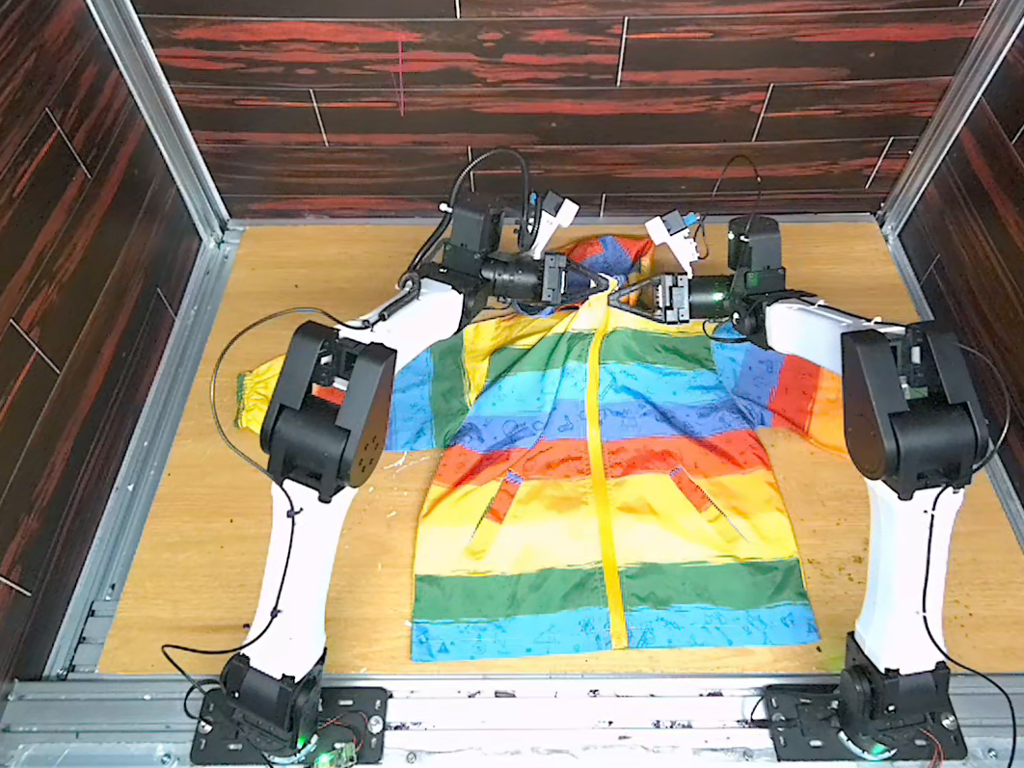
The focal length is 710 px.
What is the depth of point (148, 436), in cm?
102.2
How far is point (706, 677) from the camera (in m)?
0.798
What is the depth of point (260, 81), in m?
1.038
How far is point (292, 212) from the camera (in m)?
1.237
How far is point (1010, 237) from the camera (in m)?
0.955
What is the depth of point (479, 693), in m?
0.785
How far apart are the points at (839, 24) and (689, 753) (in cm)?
92.6
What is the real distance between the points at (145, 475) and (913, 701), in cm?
93.4
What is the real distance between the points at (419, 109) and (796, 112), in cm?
57.2
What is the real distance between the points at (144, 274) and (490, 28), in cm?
61.9
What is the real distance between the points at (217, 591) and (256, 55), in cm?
71.2
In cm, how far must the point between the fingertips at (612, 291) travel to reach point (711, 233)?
14.5
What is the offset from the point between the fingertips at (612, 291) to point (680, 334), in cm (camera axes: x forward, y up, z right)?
10.3, -6.3, 11.1
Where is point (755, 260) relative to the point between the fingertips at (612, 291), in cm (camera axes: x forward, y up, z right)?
-7.2, 3.7, 16.1
